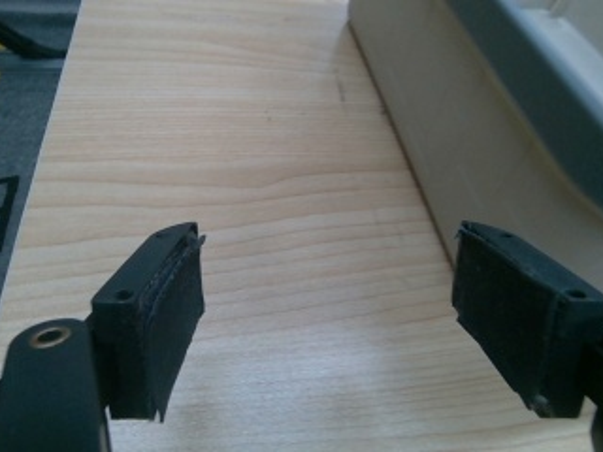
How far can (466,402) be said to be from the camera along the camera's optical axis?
0.467ft

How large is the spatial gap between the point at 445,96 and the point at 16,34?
123.7 centimetres

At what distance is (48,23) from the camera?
1.121m

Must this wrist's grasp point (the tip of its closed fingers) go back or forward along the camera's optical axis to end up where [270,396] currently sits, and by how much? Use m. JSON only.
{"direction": "forward", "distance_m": 0.020}

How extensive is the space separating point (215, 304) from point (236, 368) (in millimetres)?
25

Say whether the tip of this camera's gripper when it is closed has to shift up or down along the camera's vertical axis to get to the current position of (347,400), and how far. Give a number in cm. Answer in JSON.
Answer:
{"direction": "down", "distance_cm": 5.1}

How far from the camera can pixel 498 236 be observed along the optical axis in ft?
0.303

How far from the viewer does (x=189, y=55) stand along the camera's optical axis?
9.14 inches

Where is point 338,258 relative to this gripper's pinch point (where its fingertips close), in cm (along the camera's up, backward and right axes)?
(-0.6, -5.5, 0.9)

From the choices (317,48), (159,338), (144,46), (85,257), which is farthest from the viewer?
(317,48)

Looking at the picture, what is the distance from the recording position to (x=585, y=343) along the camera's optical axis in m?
0.072

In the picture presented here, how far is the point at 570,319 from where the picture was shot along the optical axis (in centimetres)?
7.1

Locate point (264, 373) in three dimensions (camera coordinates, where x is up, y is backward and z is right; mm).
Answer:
(-50, -138, -13)

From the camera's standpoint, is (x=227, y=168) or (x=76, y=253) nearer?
(x=76, y=253)

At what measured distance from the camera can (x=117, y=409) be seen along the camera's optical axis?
7.1 cm

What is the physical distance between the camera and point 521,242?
0.089 m

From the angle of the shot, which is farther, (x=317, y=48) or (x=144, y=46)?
(x=317, y=48)

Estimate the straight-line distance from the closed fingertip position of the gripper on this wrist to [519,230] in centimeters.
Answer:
5.7

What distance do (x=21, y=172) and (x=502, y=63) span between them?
985 millimetres

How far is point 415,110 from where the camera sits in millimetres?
190

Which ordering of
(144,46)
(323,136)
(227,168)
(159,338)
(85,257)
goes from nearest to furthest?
(159,338), (85,257), (227,168), (323,136), (144,46)

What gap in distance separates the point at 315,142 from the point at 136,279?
0.147m

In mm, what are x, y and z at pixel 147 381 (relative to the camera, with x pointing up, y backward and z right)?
(-27, -70, -27)

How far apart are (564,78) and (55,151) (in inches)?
7.53

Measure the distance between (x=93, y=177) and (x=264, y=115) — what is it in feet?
0.291

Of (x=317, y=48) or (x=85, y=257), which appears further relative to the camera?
(x=317, y=48)

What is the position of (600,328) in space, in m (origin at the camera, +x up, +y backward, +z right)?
(-0.018, -0.071, 0.051)
